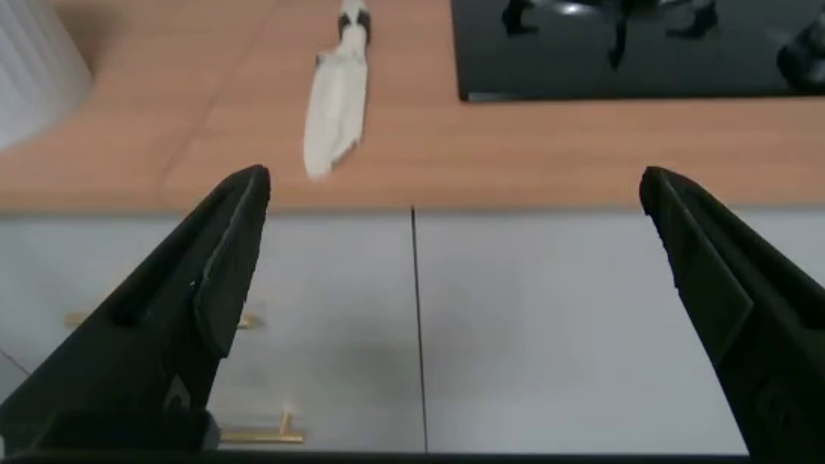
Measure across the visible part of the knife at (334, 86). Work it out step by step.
Real span ≈ 4.0 cm
Edge pixels: (311, 83), (366, 91)
Apparent span = √((366 − 311)² + (91 − 83)²) = 56 px
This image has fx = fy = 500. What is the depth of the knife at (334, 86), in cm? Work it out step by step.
Distance = focal length × real span / apparent span = 500 × 4.0 / 56 = 35.7 cm
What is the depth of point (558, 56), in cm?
40.0
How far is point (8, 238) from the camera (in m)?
0.37
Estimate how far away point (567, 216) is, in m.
0.34
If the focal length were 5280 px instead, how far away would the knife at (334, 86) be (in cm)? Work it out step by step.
Distance = focal length × real span / apparent span = 5280 × 4.0 / 56 = 377.1 cm
